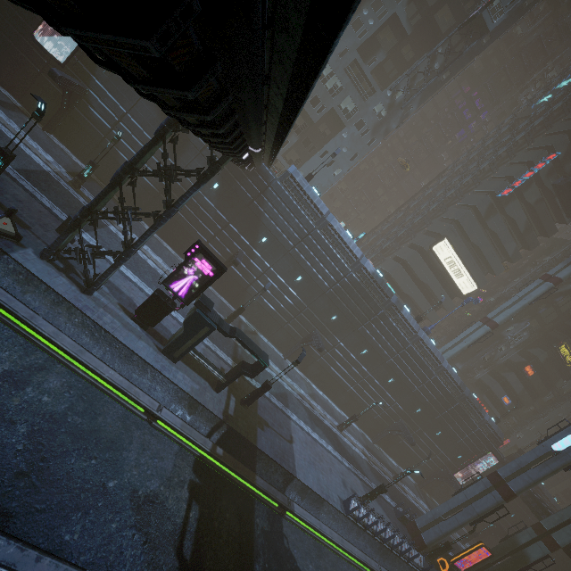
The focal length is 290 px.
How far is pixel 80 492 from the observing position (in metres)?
10.1

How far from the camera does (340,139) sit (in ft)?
127

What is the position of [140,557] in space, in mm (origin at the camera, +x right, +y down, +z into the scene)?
(-5181, 9709, 10203)

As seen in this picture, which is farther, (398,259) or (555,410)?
(555,410)

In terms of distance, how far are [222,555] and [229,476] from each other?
339 cm

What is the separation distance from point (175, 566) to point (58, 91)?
105 ft

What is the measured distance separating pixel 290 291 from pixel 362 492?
19495 mm

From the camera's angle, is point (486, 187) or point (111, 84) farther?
point (486, 187)

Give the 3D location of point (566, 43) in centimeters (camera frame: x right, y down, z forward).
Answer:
(5786, -4979, 5869)

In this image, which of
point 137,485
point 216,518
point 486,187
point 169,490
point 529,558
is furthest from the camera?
point 486,187

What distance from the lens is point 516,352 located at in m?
50.5

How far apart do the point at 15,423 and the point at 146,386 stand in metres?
5.59

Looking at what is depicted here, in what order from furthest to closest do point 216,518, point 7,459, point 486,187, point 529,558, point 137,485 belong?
point 486,187 > point 529,558 > point 216,518 > point 137,485 > point 7,459

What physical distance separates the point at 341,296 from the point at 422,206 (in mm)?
26737

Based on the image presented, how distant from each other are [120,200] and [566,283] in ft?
211

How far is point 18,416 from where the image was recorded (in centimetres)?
1011

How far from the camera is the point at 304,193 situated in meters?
27.5

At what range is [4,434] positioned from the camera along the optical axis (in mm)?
9477

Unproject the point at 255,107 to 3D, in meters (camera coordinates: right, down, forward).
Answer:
(-0.64, -3.83, 6.14)

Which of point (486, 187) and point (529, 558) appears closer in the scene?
point (529, 558)

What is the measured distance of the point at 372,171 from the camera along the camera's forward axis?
64.1 m

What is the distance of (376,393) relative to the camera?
3566 cm

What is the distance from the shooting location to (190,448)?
48.7ft
